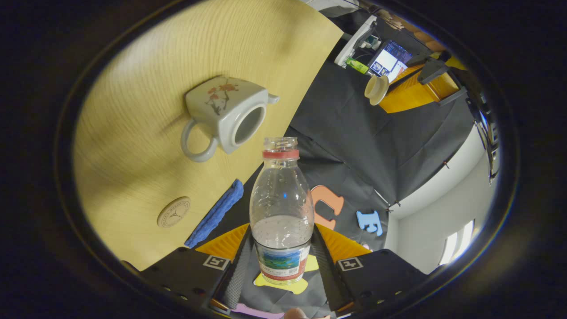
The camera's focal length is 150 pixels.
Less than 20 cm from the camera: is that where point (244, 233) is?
yes

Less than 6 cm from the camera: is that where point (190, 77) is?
no

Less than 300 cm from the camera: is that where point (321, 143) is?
yes

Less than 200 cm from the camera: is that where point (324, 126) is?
yes

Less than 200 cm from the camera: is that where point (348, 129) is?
yes

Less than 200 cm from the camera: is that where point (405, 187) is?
yes

